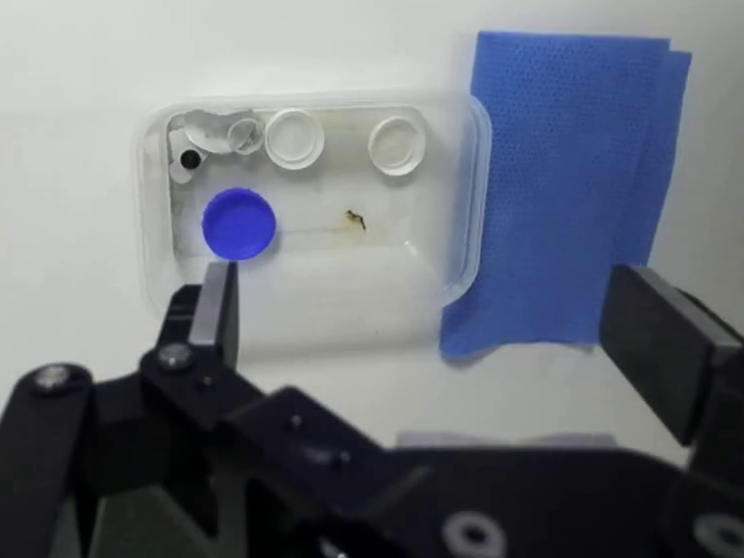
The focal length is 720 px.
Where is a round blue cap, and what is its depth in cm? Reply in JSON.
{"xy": [239, 225], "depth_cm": 37.7}
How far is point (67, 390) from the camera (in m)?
0.107
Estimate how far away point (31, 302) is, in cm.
37.8
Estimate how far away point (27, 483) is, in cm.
8.9
